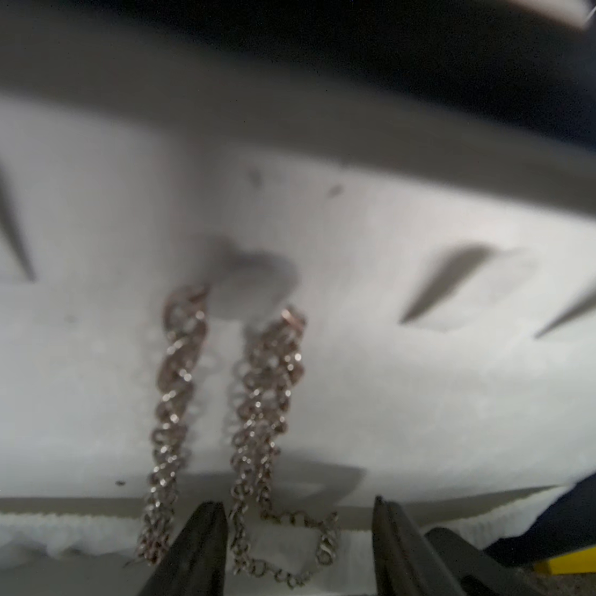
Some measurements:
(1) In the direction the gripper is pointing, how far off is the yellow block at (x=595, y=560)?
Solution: roughly 8.1cm
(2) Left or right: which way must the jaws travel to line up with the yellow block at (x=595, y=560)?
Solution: right
